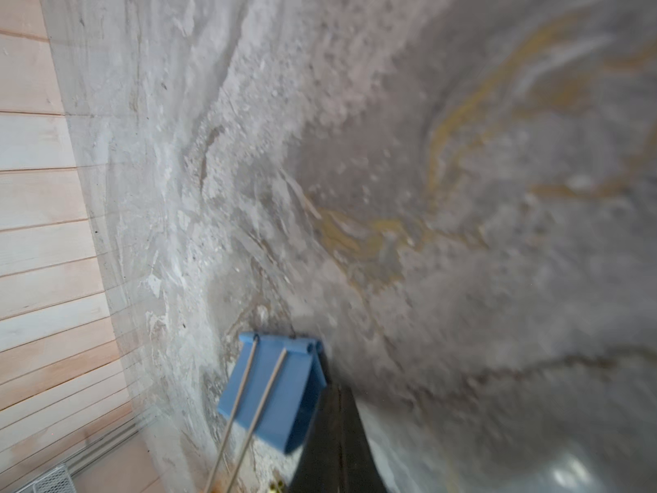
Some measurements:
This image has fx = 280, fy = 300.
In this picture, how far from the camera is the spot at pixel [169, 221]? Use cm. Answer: It's about 17.7 cm away.
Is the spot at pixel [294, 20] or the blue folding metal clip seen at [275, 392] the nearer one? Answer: That would be the spot at pixel [294, 20].
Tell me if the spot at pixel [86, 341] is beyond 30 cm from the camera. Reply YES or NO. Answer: YES
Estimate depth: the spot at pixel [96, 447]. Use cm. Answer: Approximately 72.2 cm.
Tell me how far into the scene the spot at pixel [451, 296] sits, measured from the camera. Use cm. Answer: I'd say 6.5 cm.
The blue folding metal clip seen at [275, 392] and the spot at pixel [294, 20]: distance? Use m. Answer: I'd say 0.115 m.
